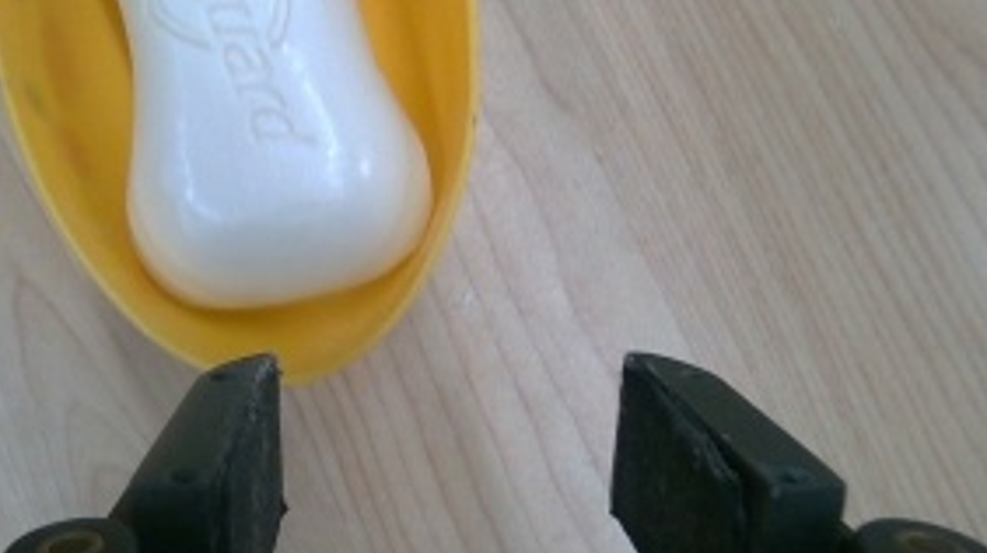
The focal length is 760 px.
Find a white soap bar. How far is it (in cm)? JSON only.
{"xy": [281, 194], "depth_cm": 11.9}
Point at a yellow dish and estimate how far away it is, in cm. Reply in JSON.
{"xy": [61, 50], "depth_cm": 13.1}
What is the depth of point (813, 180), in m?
0.174
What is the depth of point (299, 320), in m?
0.132
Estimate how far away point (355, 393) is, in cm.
17.3
